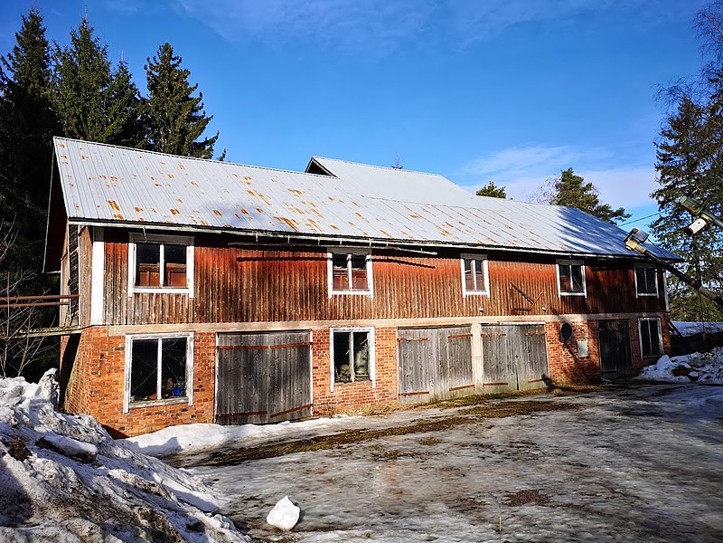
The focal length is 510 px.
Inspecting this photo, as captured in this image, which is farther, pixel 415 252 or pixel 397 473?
pixel 415 252

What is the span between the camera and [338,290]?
16.5 metres

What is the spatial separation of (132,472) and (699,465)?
9005mm

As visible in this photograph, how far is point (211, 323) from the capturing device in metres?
14.2

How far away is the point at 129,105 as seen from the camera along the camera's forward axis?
1292 inches

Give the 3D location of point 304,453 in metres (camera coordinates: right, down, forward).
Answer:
(-1.20, 3.82, 10.76)

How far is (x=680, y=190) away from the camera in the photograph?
137ft

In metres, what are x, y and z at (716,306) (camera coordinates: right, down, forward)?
(29.12, 2.86, 42.16)

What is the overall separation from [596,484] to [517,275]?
13.4m

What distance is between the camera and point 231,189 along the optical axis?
17547 mm

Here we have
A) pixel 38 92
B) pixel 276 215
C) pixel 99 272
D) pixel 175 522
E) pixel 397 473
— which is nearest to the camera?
pixel 175 522

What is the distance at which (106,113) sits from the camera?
28.9m

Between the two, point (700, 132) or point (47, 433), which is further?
point (700, 132)

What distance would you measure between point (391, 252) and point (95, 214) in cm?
908

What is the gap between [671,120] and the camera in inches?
1016

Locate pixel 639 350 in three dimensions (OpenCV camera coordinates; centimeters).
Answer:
(1297, 369, 2397)

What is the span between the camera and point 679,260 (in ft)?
81.5

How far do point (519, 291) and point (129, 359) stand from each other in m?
14.4

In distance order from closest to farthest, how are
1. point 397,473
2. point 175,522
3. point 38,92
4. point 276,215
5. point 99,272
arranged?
point 175,522 < point 397,473 < point 99,272 < point 276,215 < point 38,92

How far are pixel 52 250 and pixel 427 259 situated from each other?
1533 centimetres

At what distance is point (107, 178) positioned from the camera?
50.1ft

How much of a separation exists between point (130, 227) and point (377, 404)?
9118 mm

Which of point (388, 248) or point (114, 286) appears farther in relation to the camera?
point (388, 248)
